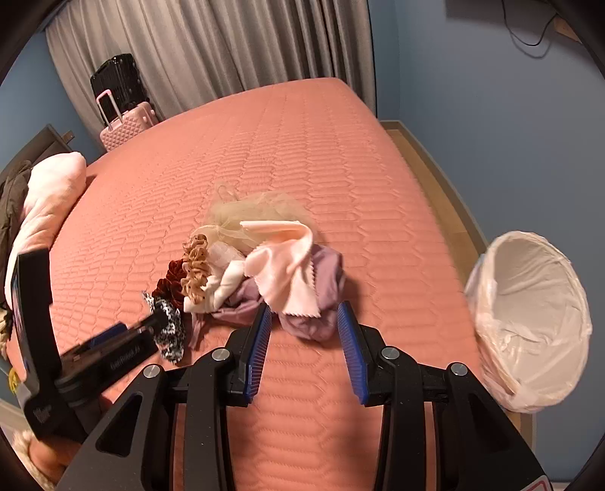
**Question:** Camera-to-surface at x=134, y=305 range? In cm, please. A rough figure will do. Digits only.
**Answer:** 28

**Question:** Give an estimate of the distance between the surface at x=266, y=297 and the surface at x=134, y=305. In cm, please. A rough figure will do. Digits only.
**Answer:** 26

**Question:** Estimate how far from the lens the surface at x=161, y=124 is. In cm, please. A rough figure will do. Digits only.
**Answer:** 96

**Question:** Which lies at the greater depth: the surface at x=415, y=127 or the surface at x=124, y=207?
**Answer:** surface at x=415, y=127

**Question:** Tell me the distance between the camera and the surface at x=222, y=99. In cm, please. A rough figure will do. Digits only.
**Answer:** 91

